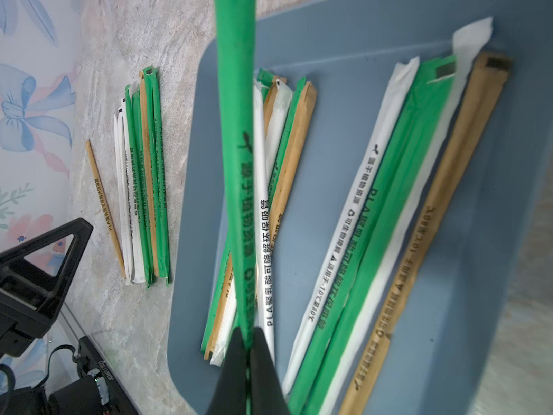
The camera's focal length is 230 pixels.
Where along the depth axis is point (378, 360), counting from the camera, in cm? 14.7 centimetres
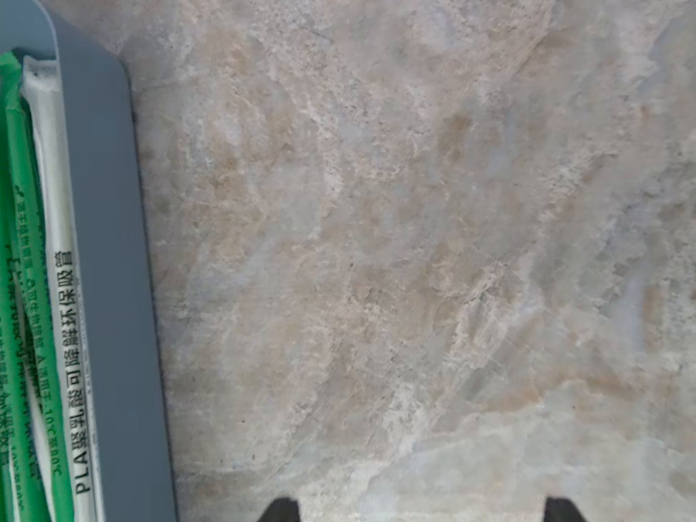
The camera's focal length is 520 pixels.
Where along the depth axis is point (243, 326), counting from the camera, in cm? 22.6 centimetres
